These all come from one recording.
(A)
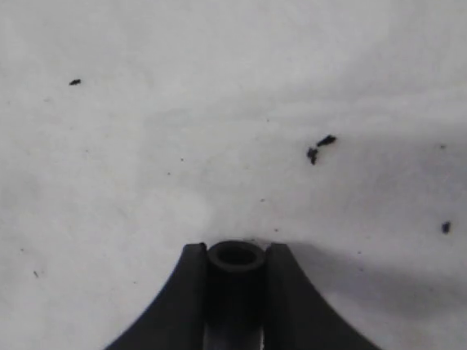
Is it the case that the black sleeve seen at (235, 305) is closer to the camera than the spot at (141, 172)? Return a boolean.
True
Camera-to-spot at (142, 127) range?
13.1 cm
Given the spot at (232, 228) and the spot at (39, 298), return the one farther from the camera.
The spot at (39, 298)
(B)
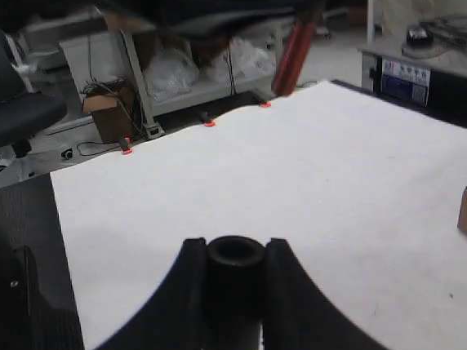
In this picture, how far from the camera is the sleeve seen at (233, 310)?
10.5 cm
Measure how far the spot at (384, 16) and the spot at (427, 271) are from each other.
327.1 cm
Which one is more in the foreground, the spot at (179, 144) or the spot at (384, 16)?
The spot at (179, 144)
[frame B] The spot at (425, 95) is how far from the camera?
74.7 cm
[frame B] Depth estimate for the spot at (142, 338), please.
7.1 cm
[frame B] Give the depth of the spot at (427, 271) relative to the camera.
39.2 cm
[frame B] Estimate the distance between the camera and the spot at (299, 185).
54.8 cm
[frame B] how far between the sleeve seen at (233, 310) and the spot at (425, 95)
75.9 cm
